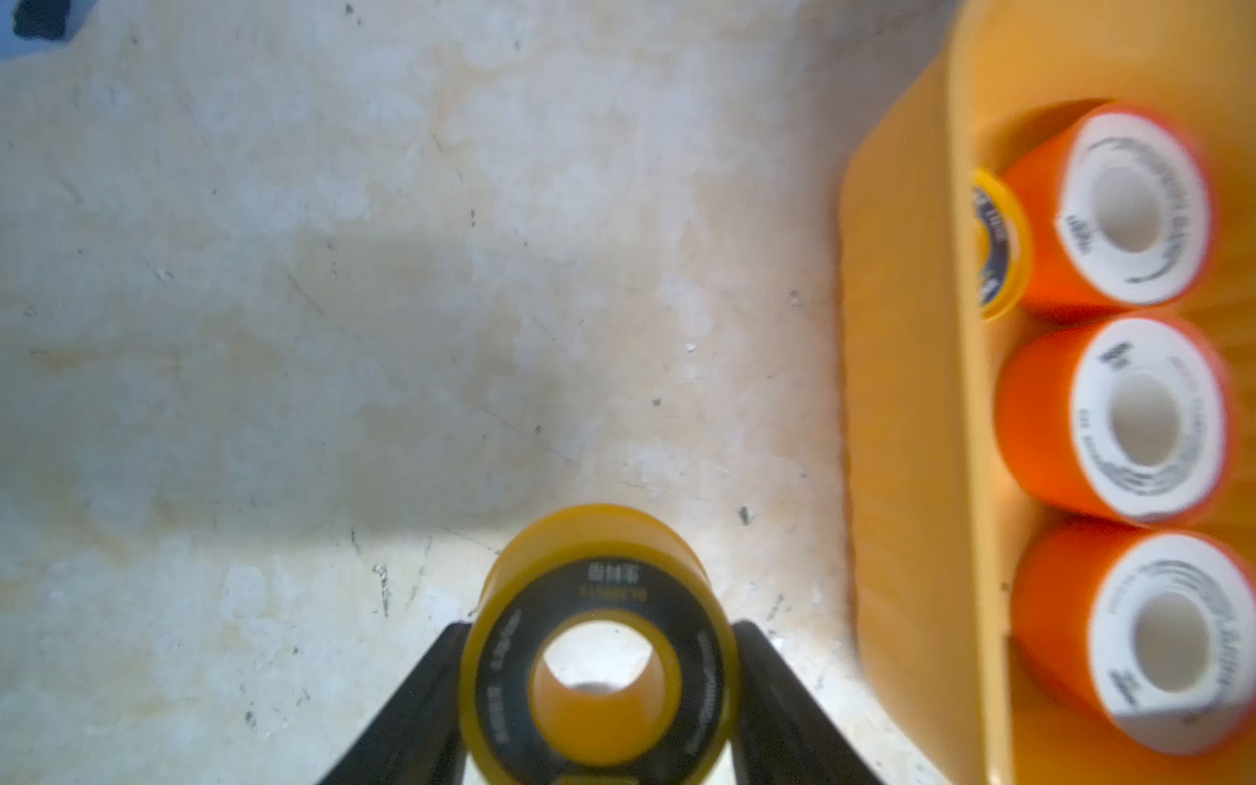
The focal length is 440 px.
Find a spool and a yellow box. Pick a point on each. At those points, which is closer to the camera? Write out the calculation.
Spool: at (595, 562), depth ~ 7.8 cm
Yellow box: at (1031, 61), depth ~ 15.3 cm
Comparison: 7.8 < 15.3
Answer: spool
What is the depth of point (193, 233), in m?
0.152
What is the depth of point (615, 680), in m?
0.155
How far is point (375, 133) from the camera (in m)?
0.160
